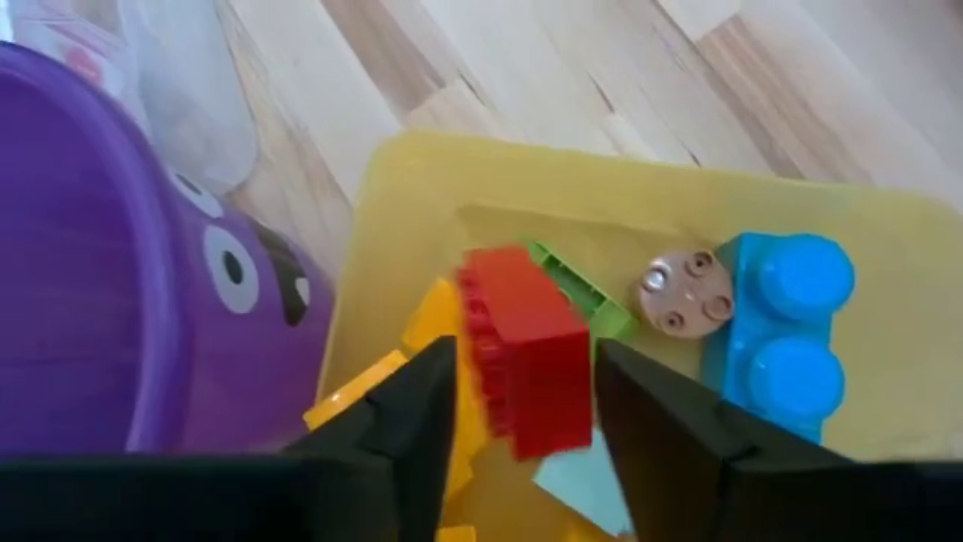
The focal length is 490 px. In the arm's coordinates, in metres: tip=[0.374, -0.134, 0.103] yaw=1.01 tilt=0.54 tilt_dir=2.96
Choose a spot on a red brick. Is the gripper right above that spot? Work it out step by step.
Red brick: pixel (525, 350)
Going straight down, the gripper lands at: (530, 357)
Gap right in the image ~ 0.002 m
Gap up in the image ~ 0.002 m
Image right, in the arm's axes = (cos(yaw), sin(yaw)) = (cos(1.01), sin(1.01)) = (0.532, 0.847)
Image up, in the arm's axes = (-sin(yaw), cos(yaw)) = (-0.847, 0.532)
Move = gap right * image right + gap up * image up = 0.002 * (0.532, 0.847) + 0.002 * (-0.847, 0.532) = (-0.001, 0.003) m
New position = tip + move = (0.374, -0.134) + (-0.001, 0.003) = (0.373, -0.131) m
Length of the move = sqrt((-0.001)**2 + 0.003**2) = 0.003 m
Lined up (within 0.02 m)? 0.003 < 0.02, so yes
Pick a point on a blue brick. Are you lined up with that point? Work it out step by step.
Blue brick: pixel (780, 331)
Going straight down, the gripper lands at: (530, 357)
Gap right in the image ~ 0.073 m
Gap up in the image ~ 0.007 m
Image right, in the arm's axes = (cos(yaw), sin(yaw)) = (cos(1.01), sin(1.01)) = (0.532, 0.847)
Image up, in the arm's axes = (-sin(yaw), cos(yaw)) = (-0.847, 0.532)
Move = gap right * image right + gap up * image up = 0.073 * (0.532, 0.847) + 0.007 * (-0.847, 0.532) = (0.033, 0.066) m
New position = tip + move = (0.374, -0.134) + (0.033, 0.066) = (0.407, -0.068) m
Length of the move = sqrt(0.033**2 + 0.066**2) = 0.074 m
Lined up (within 0.02 m)? 0.074 >= 0.02, so no
